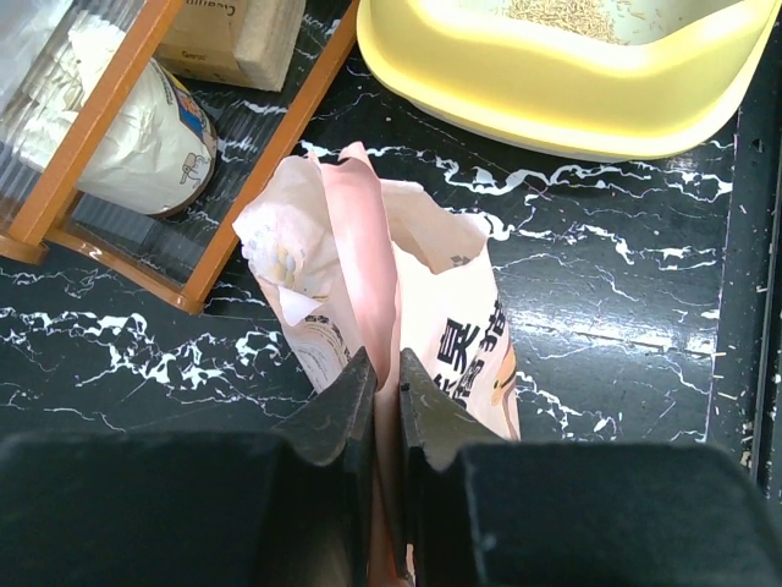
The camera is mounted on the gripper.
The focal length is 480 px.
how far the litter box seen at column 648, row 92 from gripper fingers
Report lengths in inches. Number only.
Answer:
9.7
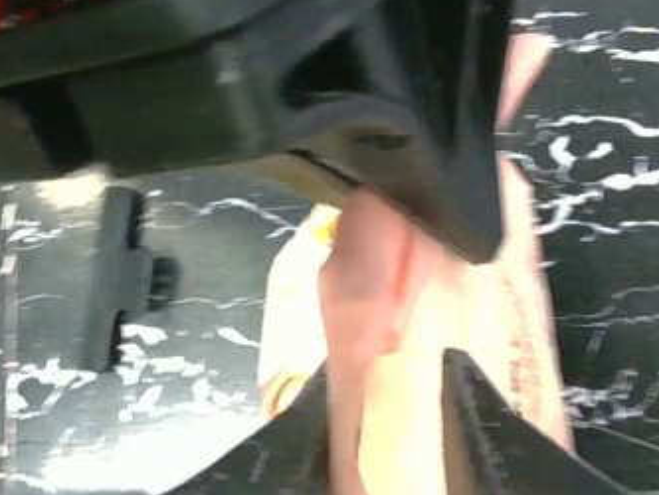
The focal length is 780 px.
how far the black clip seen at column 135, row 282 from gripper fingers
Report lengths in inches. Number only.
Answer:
12.1
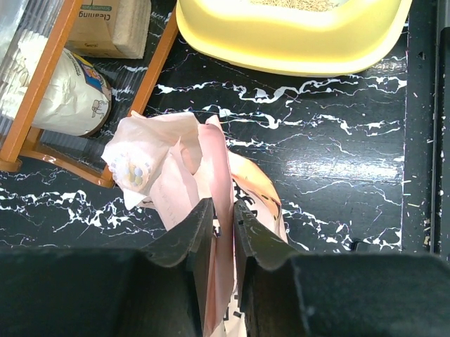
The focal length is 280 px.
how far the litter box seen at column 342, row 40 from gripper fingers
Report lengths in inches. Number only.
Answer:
9.3
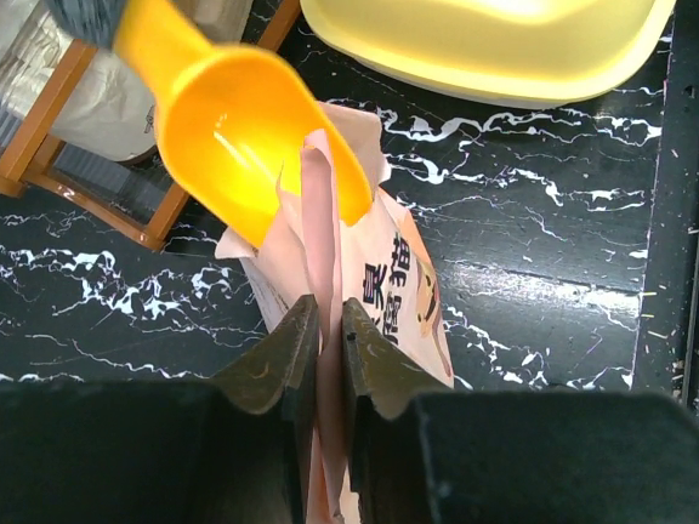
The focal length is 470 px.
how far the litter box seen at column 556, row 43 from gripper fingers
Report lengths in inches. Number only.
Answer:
10.2
